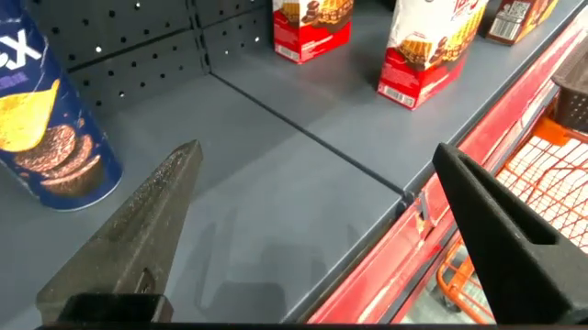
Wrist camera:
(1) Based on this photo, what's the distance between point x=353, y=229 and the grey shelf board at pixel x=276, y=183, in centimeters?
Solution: About 7.0 centimeters, straight-line.
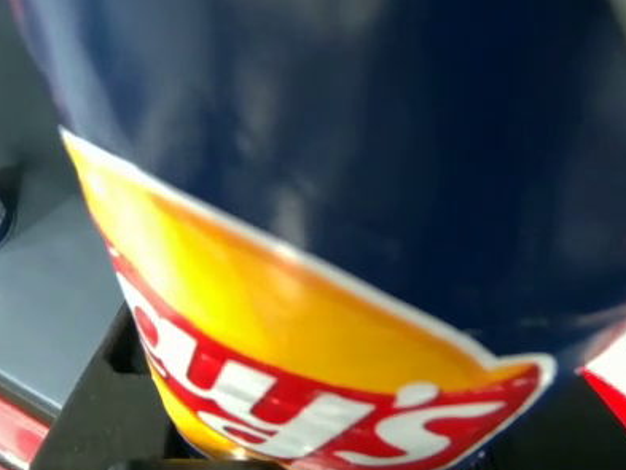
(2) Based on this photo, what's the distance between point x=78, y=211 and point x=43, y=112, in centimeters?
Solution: About 9.8 centimeters, straight-line.
